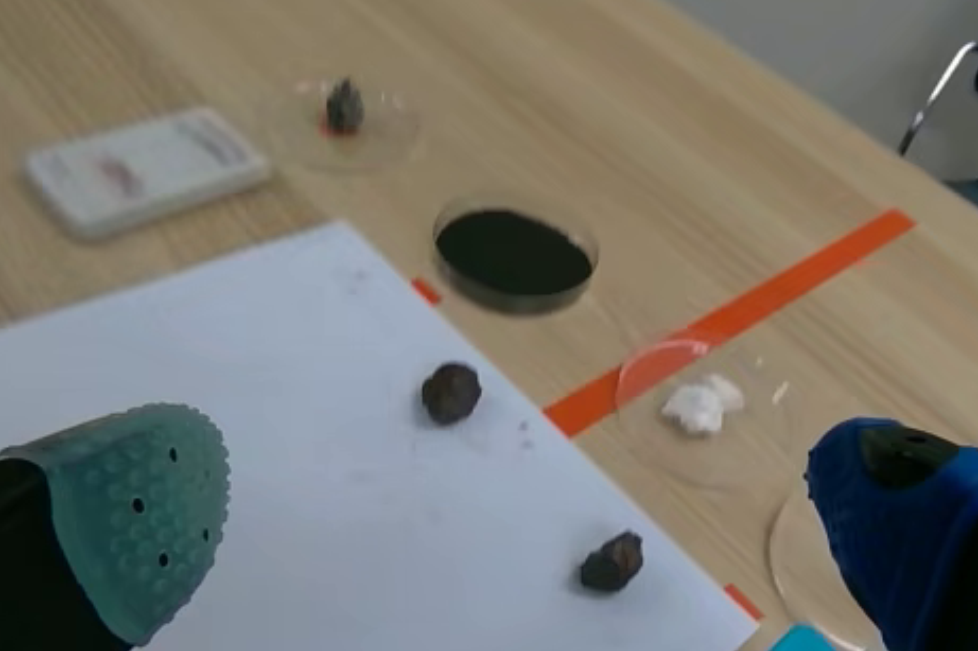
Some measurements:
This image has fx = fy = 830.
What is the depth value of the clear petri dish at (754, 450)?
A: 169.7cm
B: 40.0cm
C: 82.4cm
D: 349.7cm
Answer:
B
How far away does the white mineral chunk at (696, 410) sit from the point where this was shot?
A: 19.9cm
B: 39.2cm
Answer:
B
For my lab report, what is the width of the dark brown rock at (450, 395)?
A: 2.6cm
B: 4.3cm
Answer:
A
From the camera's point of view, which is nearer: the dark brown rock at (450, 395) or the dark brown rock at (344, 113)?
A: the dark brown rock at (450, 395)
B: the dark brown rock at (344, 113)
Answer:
A
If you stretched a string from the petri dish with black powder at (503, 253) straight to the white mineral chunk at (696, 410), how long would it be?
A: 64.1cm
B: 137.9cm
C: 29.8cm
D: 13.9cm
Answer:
D
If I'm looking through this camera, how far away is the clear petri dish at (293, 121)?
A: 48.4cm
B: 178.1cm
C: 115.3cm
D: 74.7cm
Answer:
A
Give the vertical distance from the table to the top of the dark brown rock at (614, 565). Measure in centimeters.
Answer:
2.2cm.
